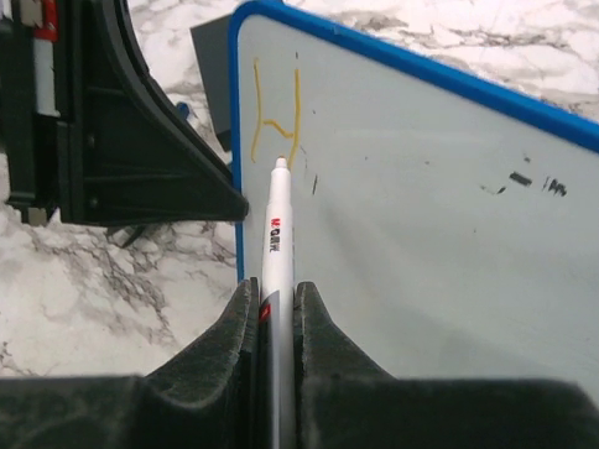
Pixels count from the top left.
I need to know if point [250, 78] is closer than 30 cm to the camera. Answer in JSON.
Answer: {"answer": true}
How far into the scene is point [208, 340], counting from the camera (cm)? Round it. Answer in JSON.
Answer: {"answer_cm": 10}
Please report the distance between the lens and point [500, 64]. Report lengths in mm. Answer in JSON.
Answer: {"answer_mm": 416}
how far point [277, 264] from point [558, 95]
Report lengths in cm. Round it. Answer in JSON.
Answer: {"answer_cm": 34}
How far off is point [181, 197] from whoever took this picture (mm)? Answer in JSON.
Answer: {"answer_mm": 234}
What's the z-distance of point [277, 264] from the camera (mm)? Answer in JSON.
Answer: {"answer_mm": 145}
